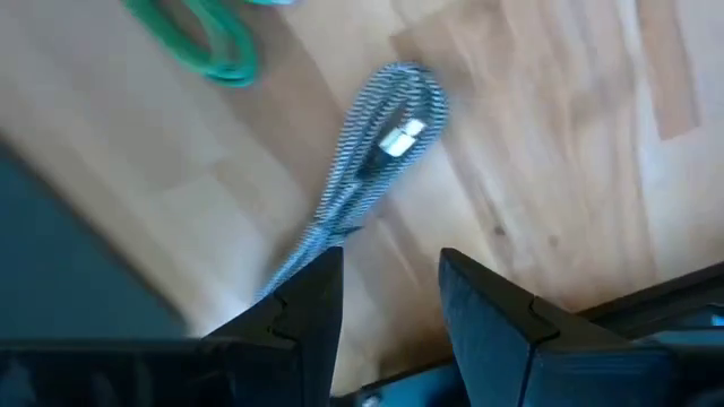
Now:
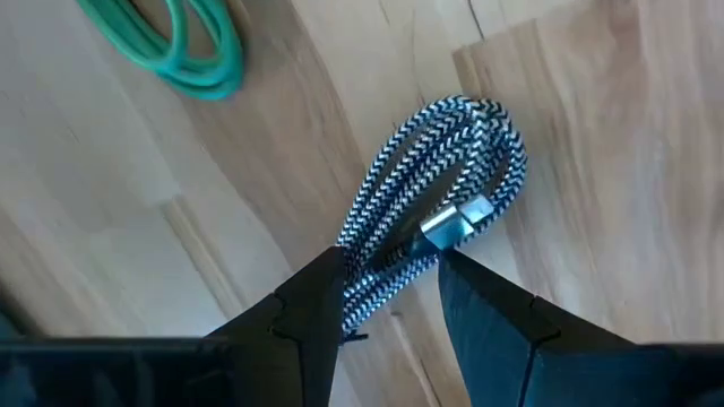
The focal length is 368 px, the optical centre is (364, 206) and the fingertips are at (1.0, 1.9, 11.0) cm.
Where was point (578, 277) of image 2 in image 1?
[493, 172]
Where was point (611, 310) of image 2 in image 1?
[520, 192]
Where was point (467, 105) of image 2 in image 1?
[404, 67]
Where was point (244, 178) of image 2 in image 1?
[266, 136]
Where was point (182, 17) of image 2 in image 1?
[218, 36]
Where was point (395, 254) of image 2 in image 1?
[367, 167]
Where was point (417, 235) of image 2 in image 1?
[378, 151]
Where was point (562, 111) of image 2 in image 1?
[464, 64]
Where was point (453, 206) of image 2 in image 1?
[399, 129]
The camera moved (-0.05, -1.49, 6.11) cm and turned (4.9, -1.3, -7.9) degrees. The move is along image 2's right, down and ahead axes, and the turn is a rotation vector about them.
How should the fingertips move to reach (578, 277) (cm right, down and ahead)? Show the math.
Same point in image 1: (493, 172)
Lens distortion: small
Corrected for the turn = (493, 172) rotated by (-4.9, 1.3, 7.9) degrees = (503, 222)
Shift in x = 503 - 578 = -75 px
Pixels from centre = 503 - 364 = 139 px
Depth = (focal length * move right - pixels from centre * move ahead) / shift = (368 * (-0.05) - 139 * 6.11) / (-75) = (-18.4 - 849.29) / (-75) = -867.69 / (-75) = 11.6 cm
Right of the camera = (x - centre x) * depth / focal length = (578 - 364) * 11.6 / 368 = 6.7 cm
Down from the camera = (y - centre y) * depth / focal length = (277 - 206) * 11.6 / 368 = 2.2 cm
Offset = (right, down, depth) - fingertips = (6.7, 2.2, 11.6) - (1.0, 1.9, 11.0) = (5.7, 0.3, 0.6) cm
Between the fingers? no
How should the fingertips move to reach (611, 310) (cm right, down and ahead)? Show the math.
Same point in image 1: (520, 192)
Lens distortion: small
Corrected for the turn = (520, 192) rotated by (-4.9, 1.3, 7.9) degrees = (529, 246)
Shift in x = 529 - 611 = -82 px
Pixels from centre = 529 - 364 = 165 px
Depth = (focal length * move right - pixels from centre * move ahead) / shift = (368 * (-0.05) - 165 * 6.11) / (-82) = (-18.4 - 1008.15) / (-82) = -1026.55 / (-82) = 12.5 cm
Right of the camera = (x - centre x) * depth / focal length = (611 - 364) * 12.5 / 368 = 8.4 cm
Down from the camera = (y - centre y) * depth / focal length = (310 - 206) * 12.5 / 368 = 3.5 cm
Offset = (right, down, depth) - fingertips = (8.4, 3.5, 12.5) - (1.0, 1.9, 11.0) = (7.4, 1.6, 1.5) cm
Between the fingers? no
